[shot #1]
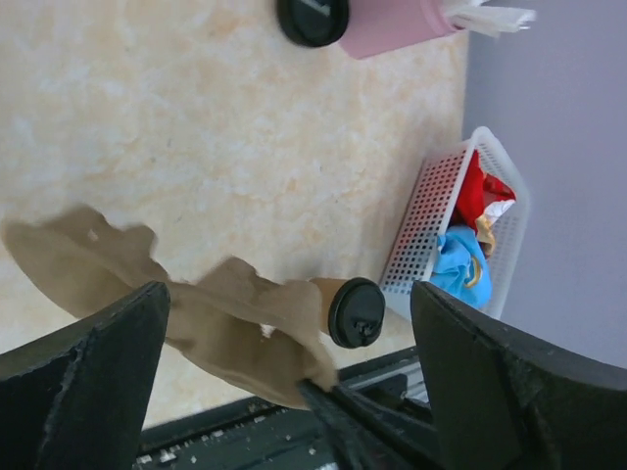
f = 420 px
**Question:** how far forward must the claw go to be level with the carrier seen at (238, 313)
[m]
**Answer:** 0.021 metres.

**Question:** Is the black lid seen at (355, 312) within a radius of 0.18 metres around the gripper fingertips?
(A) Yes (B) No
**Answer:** (B)

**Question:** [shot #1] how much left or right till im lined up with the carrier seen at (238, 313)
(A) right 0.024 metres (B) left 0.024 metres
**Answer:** (B)

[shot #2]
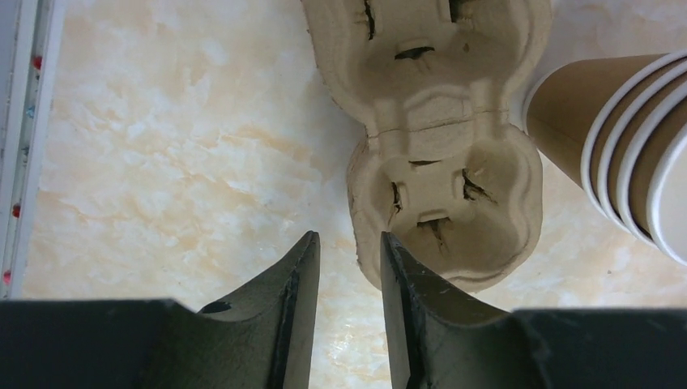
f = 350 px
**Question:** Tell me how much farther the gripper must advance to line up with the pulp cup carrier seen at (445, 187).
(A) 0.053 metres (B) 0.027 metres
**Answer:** (A)

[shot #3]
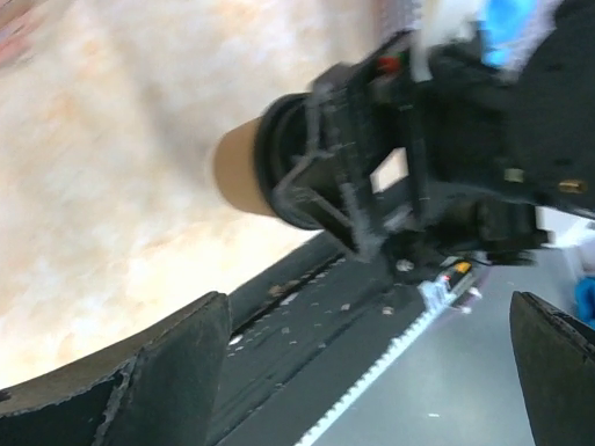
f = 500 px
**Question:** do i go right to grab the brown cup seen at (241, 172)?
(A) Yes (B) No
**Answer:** (B)

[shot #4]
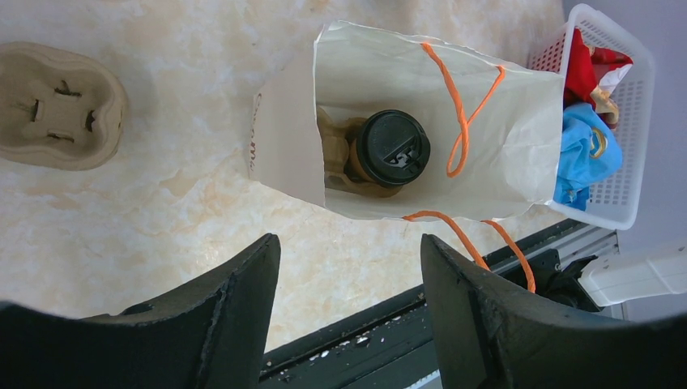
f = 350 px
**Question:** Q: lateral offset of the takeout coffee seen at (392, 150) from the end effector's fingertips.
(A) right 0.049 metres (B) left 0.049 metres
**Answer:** (A)

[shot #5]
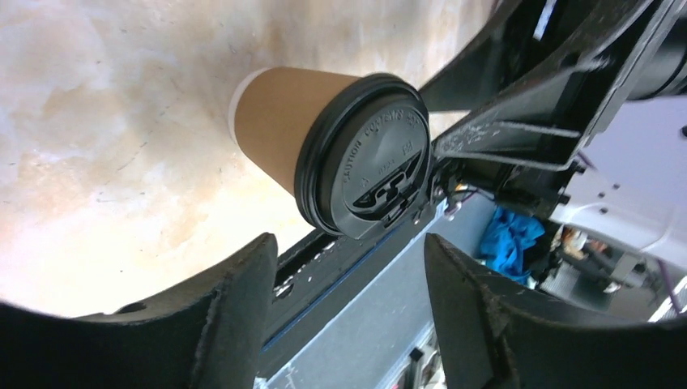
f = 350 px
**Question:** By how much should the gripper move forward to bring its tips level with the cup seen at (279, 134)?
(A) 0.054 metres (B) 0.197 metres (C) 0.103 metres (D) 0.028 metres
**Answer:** (A)

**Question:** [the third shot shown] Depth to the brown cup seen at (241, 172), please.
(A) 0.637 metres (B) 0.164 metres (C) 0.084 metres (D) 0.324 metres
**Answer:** (D)

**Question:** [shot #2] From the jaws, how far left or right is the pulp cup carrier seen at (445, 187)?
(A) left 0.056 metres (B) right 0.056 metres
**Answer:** (B)

